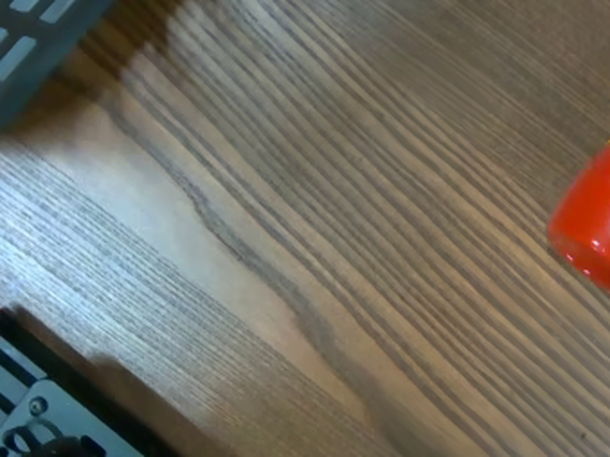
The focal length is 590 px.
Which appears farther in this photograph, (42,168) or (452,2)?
(42,168)

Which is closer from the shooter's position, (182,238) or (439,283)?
(439,283)

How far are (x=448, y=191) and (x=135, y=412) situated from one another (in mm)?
215

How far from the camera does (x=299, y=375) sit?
1.054 feet

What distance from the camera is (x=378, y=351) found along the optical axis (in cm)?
31.3

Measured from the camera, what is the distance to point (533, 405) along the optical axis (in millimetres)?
299

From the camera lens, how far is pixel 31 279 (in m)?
0.347

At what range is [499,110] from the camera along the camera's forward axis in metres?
0.298

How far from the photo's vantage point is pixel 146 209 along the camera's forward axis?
1.093 ft

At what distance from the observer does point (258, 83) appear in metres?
0.320

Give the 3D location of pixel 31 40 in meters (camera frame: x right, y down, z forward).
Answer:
(-0.122, -0.085, 0.286)

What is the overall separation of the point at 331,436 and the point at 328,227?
11.6 centimetres

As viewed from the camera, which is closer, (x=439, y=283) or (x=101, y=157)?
(x=439, y=283)

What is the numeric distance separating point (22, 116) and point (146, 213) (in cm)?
8.7

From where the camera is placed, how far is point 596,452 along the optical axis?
294mm

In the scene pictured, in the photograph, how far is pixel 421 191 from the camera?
0.306 m

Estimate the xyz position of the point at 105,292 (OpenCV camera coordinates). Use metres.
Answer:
(-0.110, 0.036, 0.339)

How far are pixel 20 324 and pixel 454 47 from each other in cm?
28.5

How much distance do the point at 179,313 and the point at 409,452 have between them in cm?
14.9

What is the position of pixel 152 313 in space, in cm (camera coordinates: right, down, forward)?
(-8.4, 4.8, 33.5)

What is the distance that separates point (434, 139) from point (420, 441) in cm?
16.4
